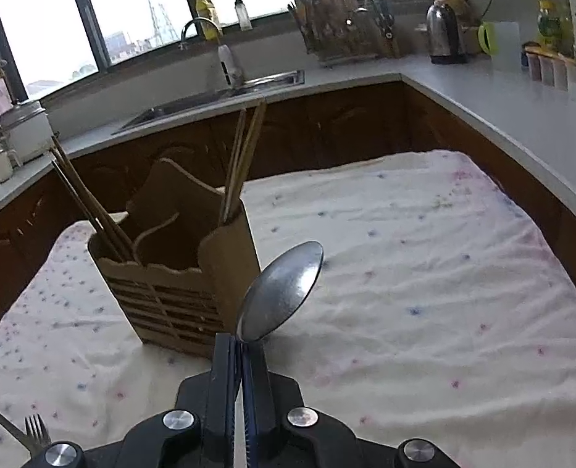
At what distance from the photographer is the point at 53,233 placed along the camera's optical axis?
1321mm

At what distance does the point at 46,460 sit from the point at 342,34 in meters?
1.715

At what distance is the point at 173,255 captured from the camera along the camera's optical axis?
33.8cm

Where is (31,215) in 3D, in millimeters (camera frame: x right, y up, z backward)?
(-970, 77, -1215)

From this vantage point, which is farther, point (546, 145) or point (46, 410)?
point (546, 145)

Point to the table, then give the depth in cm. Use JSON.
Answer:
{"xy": [441, 316], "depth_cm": 34.2}

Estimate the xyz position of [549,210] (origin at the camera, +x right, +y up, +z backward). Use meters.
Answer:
(0.383, 0.037, -0.457)

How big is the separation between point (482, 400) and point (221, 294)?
231 mm

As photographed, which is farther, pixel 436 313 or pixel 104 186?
pixel 104 186

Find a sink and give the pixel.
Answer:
[225, 94]

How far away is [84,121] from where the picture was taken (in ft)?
6.202

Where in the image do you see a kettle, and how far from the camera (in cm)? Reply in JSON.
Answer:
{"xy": [446, 32], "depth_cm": 115.3}

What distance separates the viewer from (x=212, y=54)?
5.609 feet

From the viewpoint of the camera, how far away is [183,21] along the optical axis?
175.4 centimetres

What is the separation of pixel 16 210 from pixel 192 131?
2.405 ft

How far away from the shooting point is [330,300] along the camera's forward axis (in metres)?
0.397

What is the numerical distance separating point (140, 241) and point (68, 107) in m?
2.057

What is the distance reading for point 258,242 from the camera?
527 millimetres

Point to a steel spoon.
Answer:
(281,291)

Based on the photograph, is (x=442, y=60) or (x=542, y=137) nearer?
(x=542, y=137)

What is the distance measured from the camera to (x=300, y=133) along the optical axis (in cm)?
134.6

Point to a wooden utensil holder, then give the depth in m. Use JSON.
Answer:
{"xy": [179, 279], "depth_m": 0.300}
